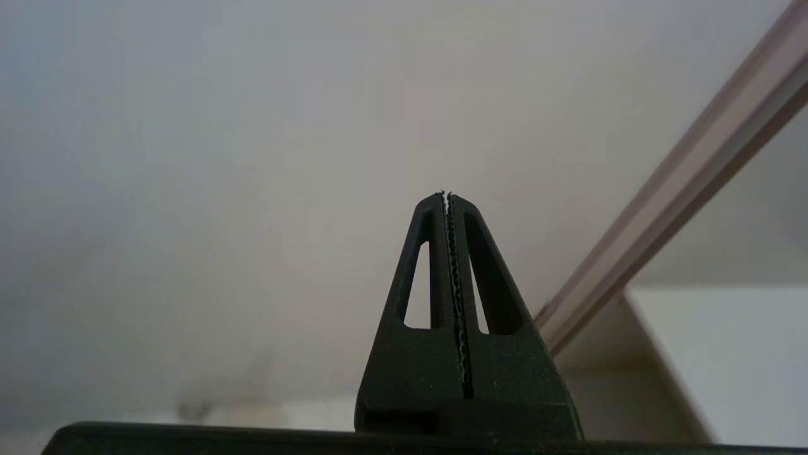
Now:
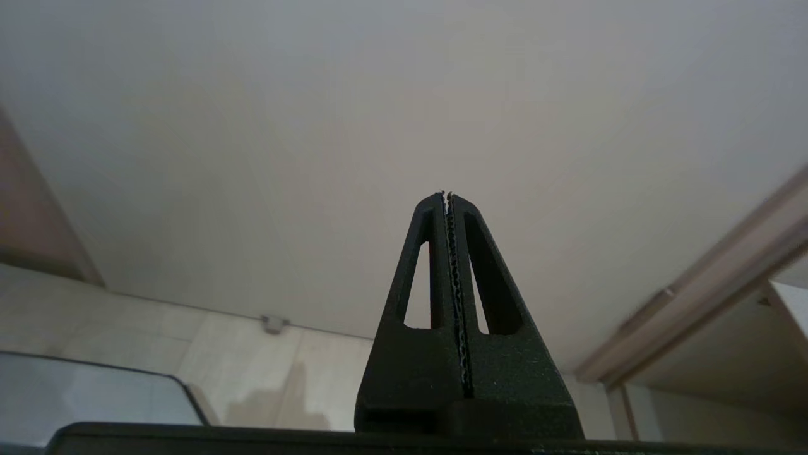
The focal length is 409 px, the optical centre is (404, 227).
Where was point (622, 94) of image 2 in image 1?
[470, 188]
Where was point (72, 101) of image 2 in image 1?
out of view
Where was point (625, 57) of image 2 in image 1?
[466, 164]
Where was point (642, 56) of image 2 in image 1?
[479, 161]
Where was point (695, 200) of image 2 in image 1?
[551, 244]
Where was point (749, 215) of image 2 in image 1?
[595, 245]
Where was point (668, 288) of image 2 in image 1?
[548, 304]
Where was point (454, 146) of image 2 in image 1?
[332, 248]
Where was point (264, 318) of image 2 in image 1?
[181, 408]
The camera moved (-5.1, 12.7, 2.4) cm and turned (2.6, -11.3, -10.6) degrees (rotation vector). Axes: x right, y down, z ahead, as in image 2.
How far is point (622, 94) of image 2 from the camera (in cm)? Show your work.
Match in image 1: (470, 188)
Lens distortion: small
Corrected for the turn = (470, 188) rotated by (-2.6, 11.3, 10.6) degrees = (561, 226)
Shift in y = 226 − 94 = 132 px
Pixels from centre = 226 − 227 = -1 px
Depth = (focal length × move down − pixels from centre × move ahead) / shift = (409 × 12.7 − (-1) × 2.4) / 132 = (5194.3 − (-2.4)) / 132 = 5196.7 / 132 = 39.4 cm
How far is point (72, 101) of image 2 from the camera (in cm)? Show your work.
Match in image 1: out of view, so can't triangulate
Estimated depth ≈ 45.6 cm
